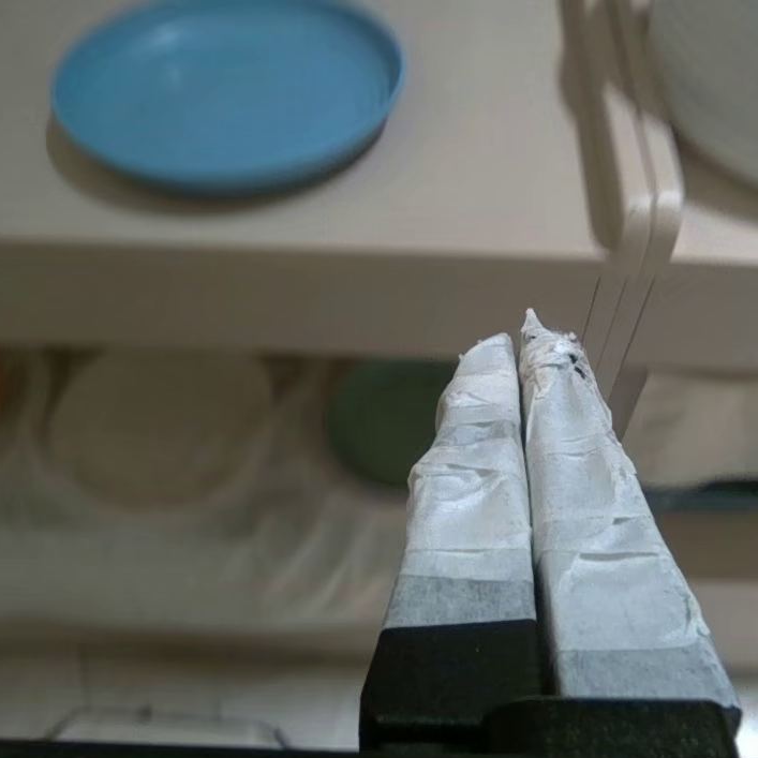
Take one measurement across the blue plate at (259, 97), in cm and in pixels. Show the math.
Actual span ≈ 19.1 cm
Opposite edges: (51, 97), (396, 97)
Span in the image = 396 − 51 = 345 px
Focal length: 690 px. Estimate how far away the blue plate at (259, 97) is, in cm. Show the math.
Depth = focal length × actual span ÷ span in the image = 690 × 19.1 ÷ 345 = 38.2 cm
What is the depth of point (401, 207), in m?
0.366
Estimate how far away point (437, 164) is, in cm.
38.8
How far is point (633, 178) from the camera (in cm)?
35.1
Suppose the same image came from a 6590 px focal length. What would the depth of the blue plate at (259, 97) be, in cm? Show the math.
Depth = focal length × actual span ÷ span in the image = 6590 × 19.1 ÷ 345 = 364.8 cm
